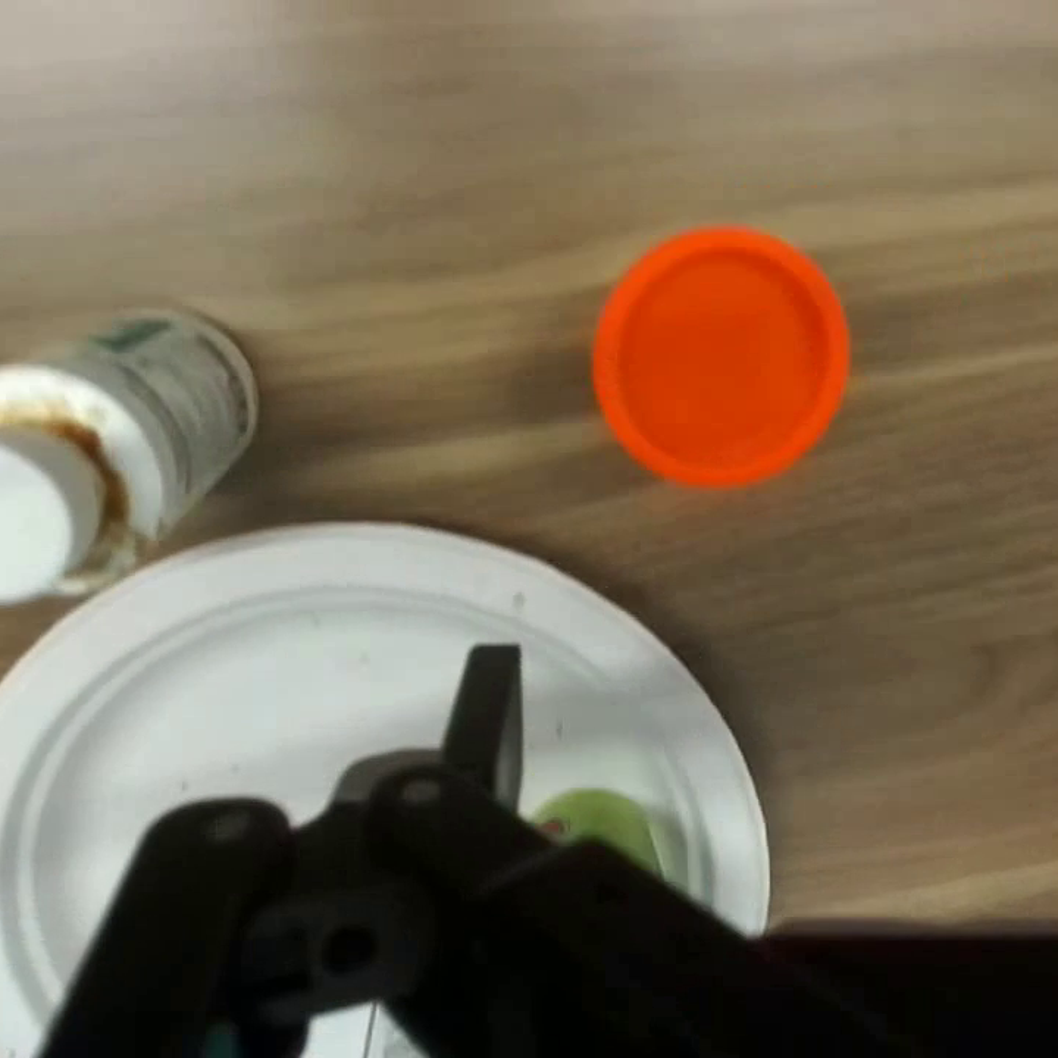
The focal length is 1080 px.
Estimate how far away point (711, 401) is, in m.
0.218
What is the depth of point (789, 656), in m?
0.297
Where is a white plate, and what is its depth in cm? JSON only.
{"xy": [256, 666], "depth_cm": 28.2}
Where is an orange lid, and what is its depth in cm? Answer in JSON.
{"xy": [719, 343], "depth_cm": 21.4}
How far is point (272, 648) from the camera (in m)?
0.280
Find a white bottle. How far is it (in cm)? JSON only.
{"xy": [80, 443], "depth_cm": 18.7}
